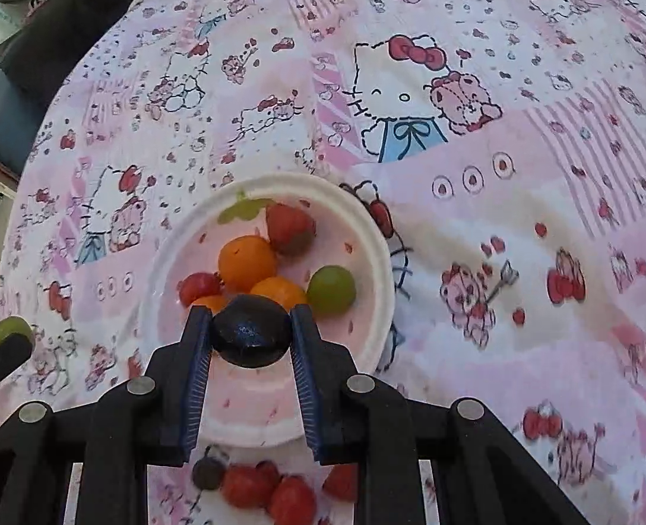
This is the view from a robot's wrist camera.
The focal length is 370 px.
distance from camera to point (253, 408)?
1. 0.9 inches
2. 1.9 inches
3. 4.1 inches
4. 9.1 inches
4
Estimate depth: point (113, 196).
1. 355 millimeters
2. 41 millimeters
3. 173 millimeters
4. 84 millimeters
1
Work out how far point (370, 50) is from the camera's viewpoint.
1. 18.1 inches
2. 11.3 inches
2
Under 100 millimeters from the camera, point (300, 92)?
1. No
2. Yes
1
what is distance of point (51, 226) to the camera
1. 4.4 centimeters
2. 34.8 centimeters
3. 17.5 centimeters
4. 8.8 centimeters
2
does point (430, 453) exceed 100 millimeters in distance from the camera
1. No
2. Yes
1
